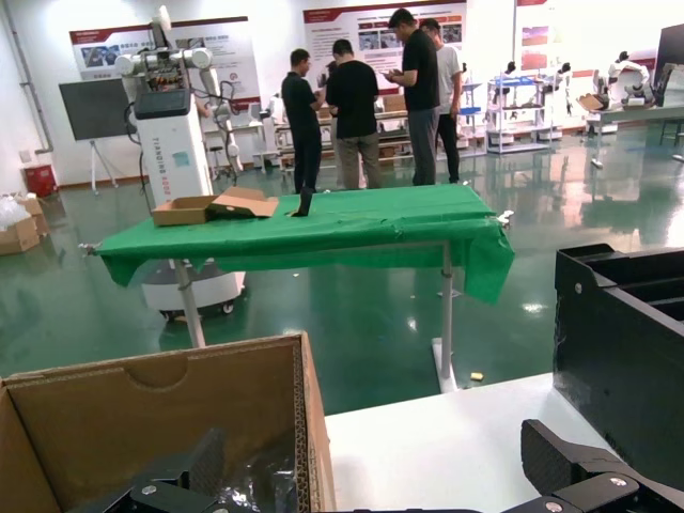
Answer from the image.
Q1. Point to any packaging, then give the depth in metres. It may not be in the frame, in which case answer 'absent'.
A1. 248,478, 0.34 m

Q2. Is the spot at pixel 499,245 further away from the camera than the spot at pixel 383,196?
A2. Nope

Q3. From the camera, how far is the spot at pixel 28,362 in metres? Digits only.
A3. 2.09

